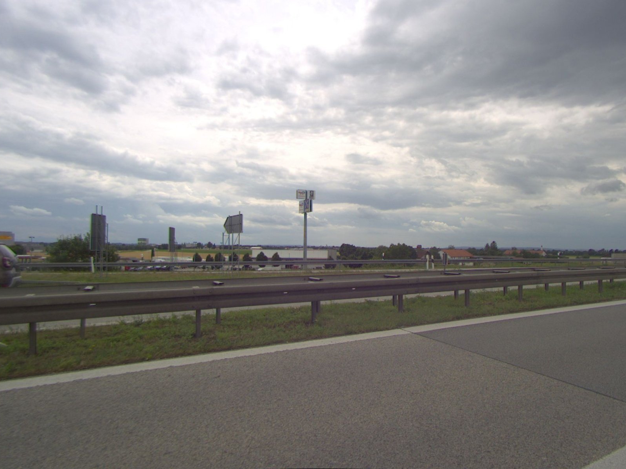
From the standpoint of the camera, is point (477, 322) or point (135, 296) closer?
point (135, 296)

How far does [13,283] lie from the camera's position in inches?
258

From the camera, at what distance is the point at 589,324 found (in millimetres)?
6711

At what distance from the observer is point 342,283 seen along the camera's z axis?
6685 mm

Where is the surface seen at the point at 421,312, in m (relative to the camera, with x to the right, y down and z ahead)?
(2.12, 1.45, 7.44)

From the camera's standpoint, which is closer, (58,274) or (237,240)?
(58,274)

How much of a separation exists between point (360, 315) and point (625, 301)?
738 cm

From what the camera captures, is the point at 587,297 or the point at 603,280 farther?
the point at 603,280

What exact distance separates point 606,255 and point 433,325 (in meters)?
47.8

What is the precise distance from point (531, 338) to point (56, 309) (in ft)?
21.3

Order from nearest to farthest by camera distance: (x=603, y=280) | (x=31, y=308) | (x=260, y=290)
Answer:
(x=31, y=308), (x=260, y=290), (x=603, y=280)

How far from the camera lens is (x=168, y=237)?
32.6 meters

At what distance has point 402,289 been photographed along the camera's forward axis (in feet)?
24.1

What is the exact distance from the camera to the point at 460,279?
8.24 metres

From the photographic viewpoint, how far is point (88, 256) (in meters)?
7.23

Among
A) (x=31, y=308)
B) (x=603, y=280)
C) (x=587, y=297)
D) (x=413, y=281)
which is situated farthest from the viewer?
(x=603, y=280)

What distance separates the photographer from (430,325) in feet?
21.2

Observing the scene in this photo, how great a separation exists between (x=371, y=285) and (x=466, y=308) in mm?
2279

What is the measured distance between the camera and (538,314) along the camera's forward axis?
746 centimetres

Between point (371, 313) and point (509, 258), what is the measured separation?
35.5m

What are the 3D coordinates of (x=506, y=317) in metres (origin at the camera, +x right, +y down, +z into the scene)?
(3.69, 1.53, 7.23)

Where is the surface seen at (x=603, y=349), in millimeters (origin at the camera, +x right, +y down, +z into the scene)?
(4008, 1522, 5201)

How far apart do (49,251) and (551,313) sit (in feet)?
160
